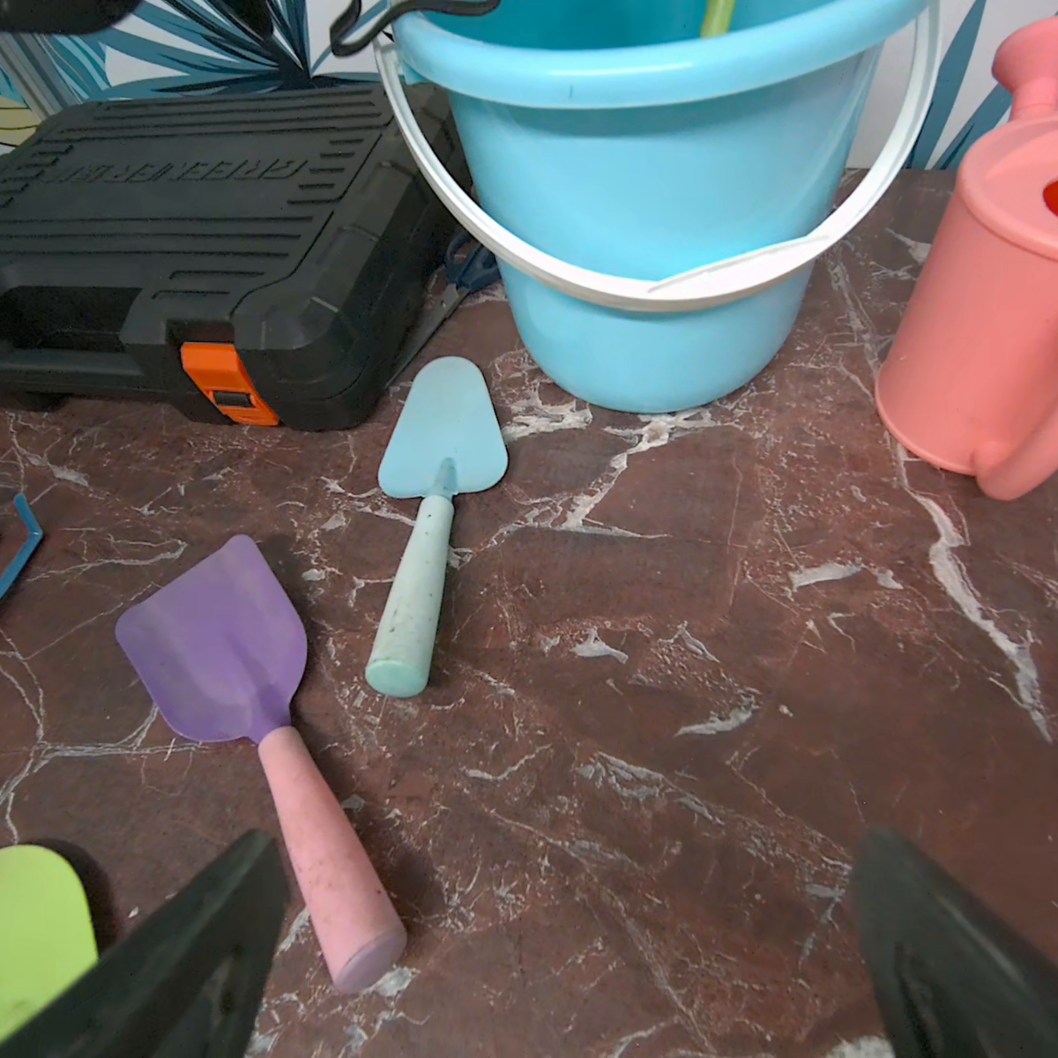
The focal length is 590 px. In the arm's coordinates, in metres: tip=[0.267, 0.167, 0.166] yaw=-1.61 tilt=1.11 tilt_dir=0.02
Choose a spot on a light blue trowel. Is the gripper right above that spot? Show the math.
Light blue trowel: pixel (440, 439)
Where the gripper would land: (617, 938)
Offset right in the image ≈ -0.091 m
Offset up in the image ≈ 0.223 m
Image right, in the arm's axes = (cos(yaw), sin(yaw)) = (cos(-1.61), sin(-1.61)) = (-0.039, -0.999)
Image up, in the arm's axes = (-sin(yaw), cos(yaw)) = (0.999, -0.039)
Move = offset right × image right + offset up × image up = -0.091 × (-0.039, -0.999) + 0.223 × (0.999, -0.039) = (0.226, 0.082) m
New position = tip + move = (0.267, 0.167) + (0.226, 0.082) = (0.493, 0.249) m
Length of the move = √(0.226² + 0.082²) = 0.240 m
Lined up (within 0.02 m)? 0.240 ≥ 0.02, so no
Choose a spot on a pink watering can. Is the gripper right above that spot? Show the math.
Pink watering can: pixel (1054, 302)
Where the gripper would land: (617, 938)
Offset right in the image ≈ 0.179 m
Offset up in the image ≈ 0.182 m
Image right, in the arm's axes = (cos(yaw), sin(yaw)) = (cos(-1.61), sin(-1.61)) = (-0.039, -0.999)
Image up, in the arm's axes = (-sin(yaw), cos(yaw)) = (0.999, -0.039)
Move = offset right × image right + offset up × image up = 0.179 × (-0.039, -0.999) + 0.182 × (0.999, -0.039) = (0.175, -0.186) m
New position = tip + move = (0.267, 0.167) + (0.175, -0.186) = (0.442, -0.019) m
Length of the move = √(0.175² + (-0.186)²) = 0.255 m
Lined up (within 0.02 m)? 0.255 ≥ 0.02, so no
